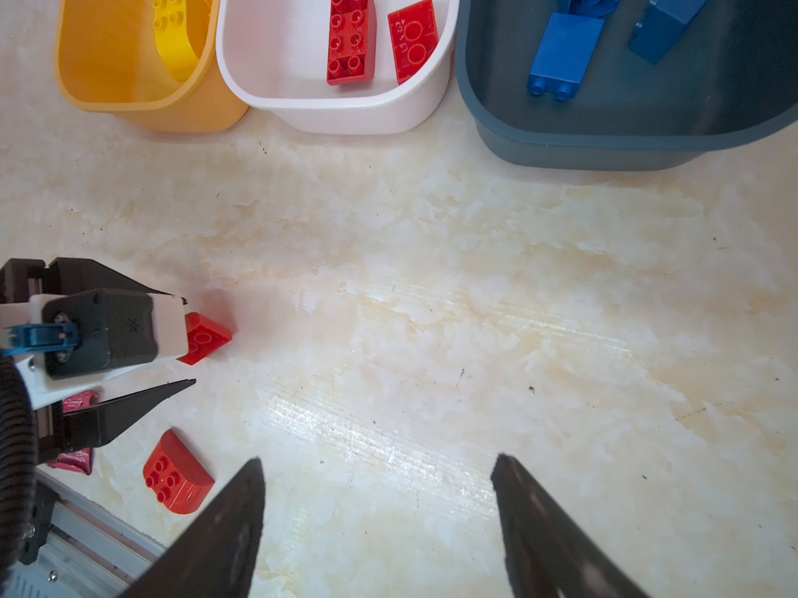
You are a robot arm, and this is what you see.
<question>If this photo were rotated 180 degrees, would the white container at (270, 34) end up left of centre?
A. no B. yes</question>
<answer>A. no</answer>
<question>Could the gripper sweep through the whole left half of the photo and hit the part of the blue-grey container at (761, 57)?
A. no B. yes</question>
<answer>A. no</answer>
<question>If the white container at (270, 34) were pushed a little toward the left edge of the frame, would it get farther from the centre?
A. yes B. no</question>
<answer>A. yes</answer>
